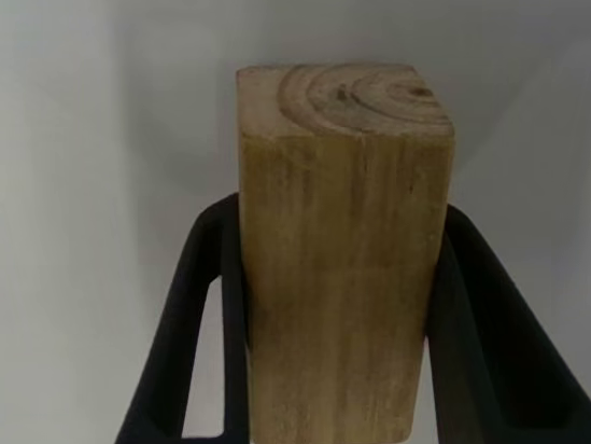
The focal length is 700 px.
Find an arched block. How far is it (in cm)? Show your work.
Pixel: (340, 272)
Edges: (241, 257), (438, 253)
Apparent size = √((438 - 241)² + (257 - 253)²) = 197 px
Real size ≈ 2.8 cm
Distance from the camera = focal length · real size / apparent size = 700 · 2.8 / 197 = 9.9 cm
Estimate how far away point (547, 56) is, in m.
0.114
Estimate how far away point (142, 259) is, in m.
0.136
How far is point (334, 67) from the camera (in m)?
0.114
